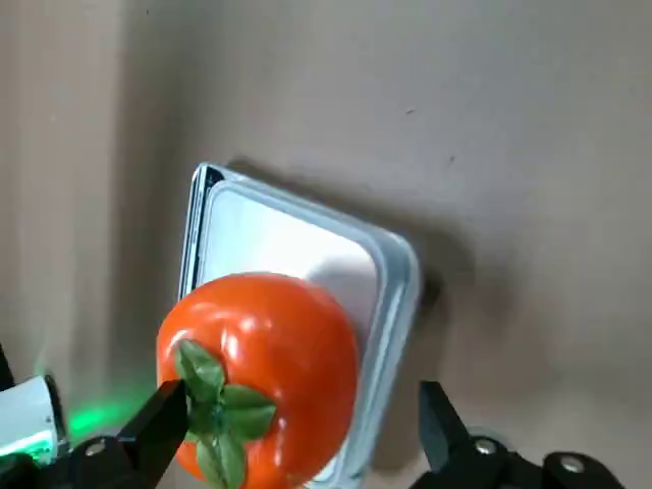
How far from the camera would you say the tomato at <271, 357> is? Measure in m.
0.14 m
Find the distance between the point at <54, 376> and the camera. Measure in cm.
71 cm
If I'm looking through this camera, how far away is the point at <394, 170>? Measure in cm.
20 cm
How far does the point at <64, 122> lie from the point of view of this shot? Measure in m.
0.57 m
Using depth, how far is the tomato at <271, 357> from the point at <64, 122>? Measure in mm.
602 mm
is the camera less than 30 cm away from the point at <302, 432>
yep
